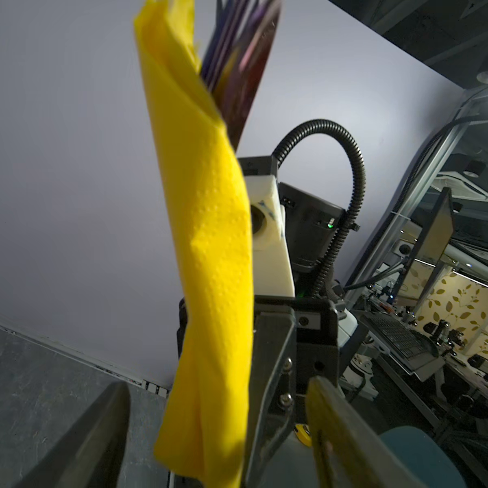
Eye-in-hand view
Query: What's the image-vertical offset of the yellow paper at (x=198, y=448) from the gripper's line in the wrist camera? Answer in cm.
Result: Down 0.4 centimeters.
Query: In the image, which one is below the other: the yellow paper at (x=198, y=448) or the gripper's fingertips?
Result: The yellow paper at (x=198, y=448).
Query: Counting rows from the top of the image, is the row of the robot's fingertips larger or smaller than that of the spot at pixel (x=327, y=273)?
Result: Larger.
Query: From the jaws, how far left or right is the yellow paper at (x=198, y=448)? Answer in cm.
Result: Left 0.4 centimeters.
